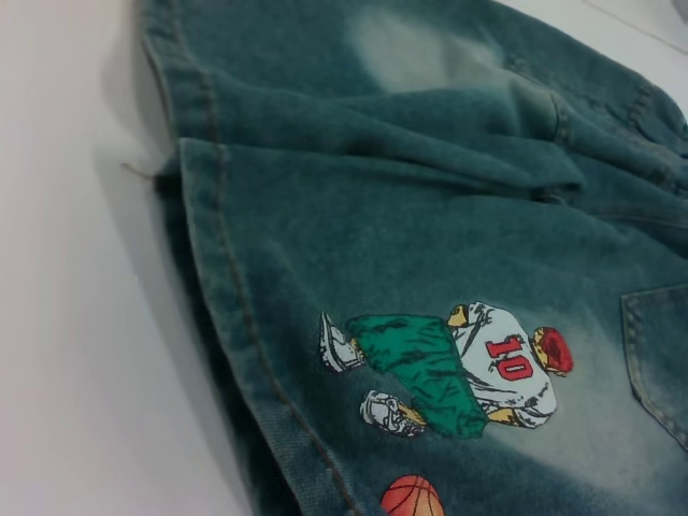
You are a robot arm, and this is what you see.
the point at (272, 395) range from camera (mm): 202
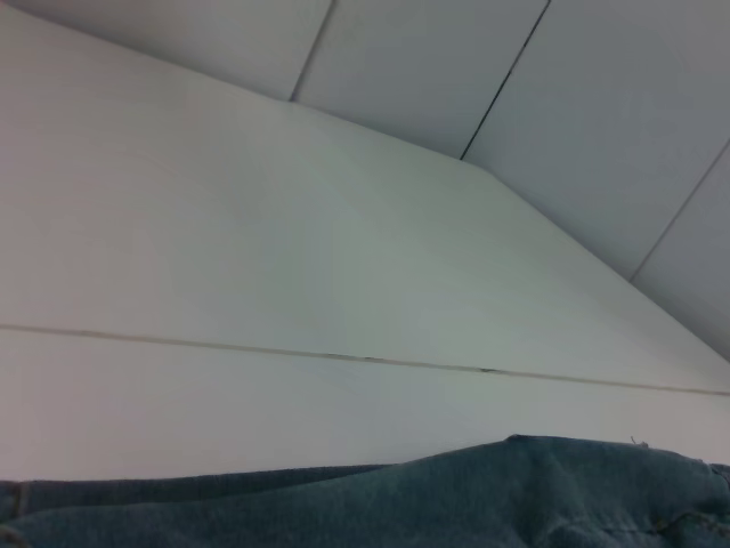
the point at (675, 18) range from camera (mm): 955
